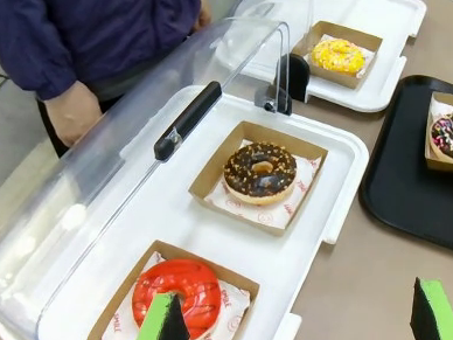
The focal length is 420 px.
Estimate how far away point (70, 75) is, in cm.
54.8
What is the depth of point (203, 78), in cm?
39.7
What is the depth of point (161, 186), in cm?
54.0
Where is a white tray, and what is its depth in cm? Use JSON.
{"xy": [382, 12], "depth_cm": 86.8}
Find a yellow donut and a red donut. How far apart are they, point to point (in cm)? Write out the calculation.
Yellow donut: pixel (335, 55), depth ≈ 69.9 cm
Red donut: pixel (187, 277), depth ≈ 41.7 cm
Gap across the image ≈ 36.1 cm
Depth gap = 69.9 - 41.7 = 28.2 cm
Straight-line distance = √(gap across the image² + depth gap²) = √(36.1² + 28.2²) = 45.8 cm
